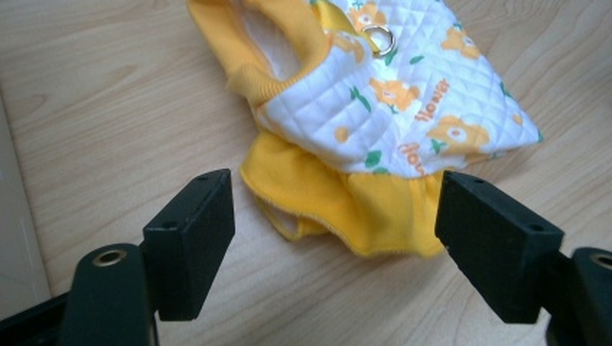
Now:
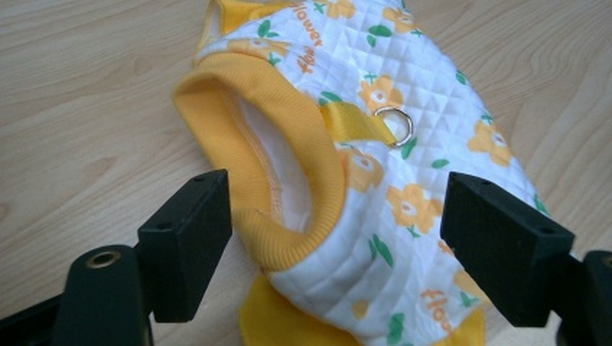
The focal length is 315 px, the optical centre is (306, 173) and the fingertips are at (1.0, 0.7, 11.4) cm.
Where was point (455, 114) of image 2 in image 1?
[430, 24]
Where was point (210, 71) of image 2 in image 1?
out of view
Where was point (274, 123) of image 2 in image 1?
[272, 17]
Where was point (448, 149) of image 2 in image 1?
[423, 48]
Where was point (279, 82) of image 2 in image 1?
out of view
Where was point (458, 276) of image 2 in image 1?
[431, 131]
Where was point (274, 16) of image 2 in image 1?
out of view
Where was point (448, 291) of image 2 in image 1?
[420, 141]
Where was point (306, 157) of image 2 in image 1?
[298, 36]
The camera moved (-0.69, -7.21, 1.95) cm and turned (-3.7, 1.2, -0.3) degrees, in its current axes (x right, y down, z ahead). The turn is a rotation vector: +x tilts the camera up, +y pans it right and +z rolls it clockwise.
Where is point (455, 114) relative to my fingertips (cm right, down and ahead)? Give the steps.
Match in image 1: (430, 24)
Lens distortion: small
Corrected for the turn = (430, 24) rotated by (3.7, -1.2, 0.3) degrees = (427, 0)
Shift in y = 0 - 114 = -114 px
Pixels from centre = 0 - 173 = -173 px
Depth = (focal length × move down - pixels from centre × move ahead) / shift = (315 × (-7.21) - (-173) × 1.95) / (-114) = (-2271.15 - (-337.35)) / (-114) = -1933.8 / (-114) = 17.0 cm
Right of the camera = (x - centre x) × depth / focal length = (455 - 306) × 17.0 / 315 = 8.0 cm
Down from the camera = (y - centre y) × depth / focal length = (114 - 173) × 17.0 / 315 = -3.2 cm
Offset = (right, down, depth) - fingertips = (8.0, -3.2, 17.0) - (1.0, 0.7, 11.4) = (7.0, -3.9, 5.6) cm
Between the fingers? no
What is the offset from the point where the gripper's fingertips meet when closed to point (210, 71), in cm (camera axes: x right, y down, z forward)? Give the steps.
Match in image 1: out of view, so can't triangulate
Depth ≈ 14.6 cm
Right of the camera = (x - centre x) × depth / focal length = (210 - 306) × 14.6 / 315 = -4.4 cm
Down from the camera = (y - centre y) × depth / focal length = (71 - 173) × 14.6 / 315 = -4.7 cm
Offset = (right, down, depth) - fingertips = (-4.4, -4.7, 14.6) - (1.0, 0.7, 11.4) = (-5.4, -5.4, 3.2) cm
Between the fingers? no
